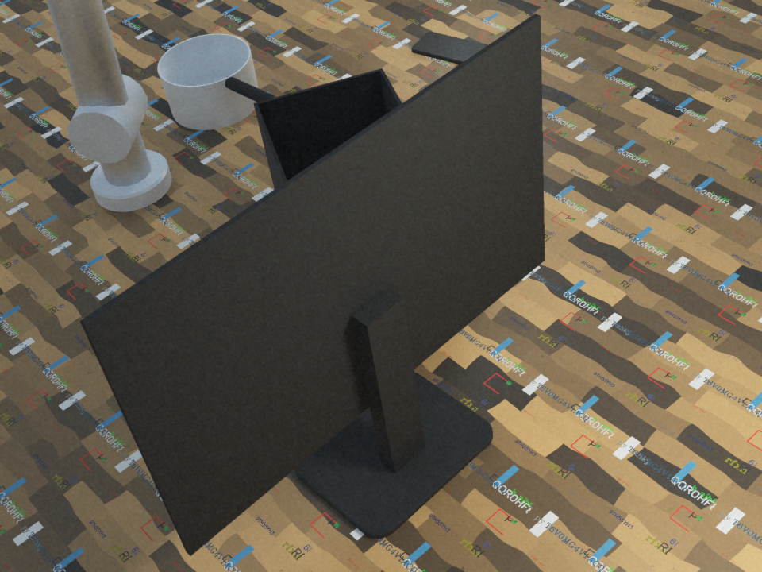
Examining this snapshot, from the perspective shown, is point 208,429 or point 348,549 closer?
point 208,429

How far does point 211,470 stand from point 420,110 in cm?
42.9

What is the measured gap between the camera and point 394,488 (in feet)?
4.324

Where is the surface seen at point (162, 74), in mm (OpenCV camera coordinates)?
(-396, -383, 1935)

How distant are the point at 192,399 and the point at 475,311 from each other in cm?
43.6

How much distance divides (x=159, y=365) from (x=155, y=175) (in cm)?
86.2

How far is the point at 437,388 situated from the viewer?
1.424 m

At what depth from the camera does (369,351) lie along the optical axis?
1.178 metres

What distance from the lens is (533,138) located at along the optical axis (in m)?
1.258

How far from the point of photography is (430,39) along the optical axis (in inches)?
80.19

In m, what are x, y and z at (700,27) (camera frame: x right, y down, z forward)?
(0.589, -0.476, 1.971)

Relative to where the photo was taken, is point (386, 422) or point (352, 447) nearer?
point (386, 422)

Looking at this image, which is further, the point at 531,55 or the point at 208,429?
the point at 531,55

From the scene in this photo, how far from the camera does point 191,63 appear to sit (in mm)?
2004

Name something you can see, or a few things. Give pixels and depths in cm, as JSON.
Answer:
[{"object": "phone", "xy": [446, 48], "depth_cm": 200.9}, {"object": "pot", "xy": [206, 68], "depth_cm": 202.2}]

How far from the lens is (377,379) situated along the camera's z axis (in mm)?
1207

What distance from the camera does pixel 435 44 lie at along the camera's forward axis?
79.65 inches

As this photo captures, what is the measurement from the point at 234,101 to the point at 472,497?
0.915 metres
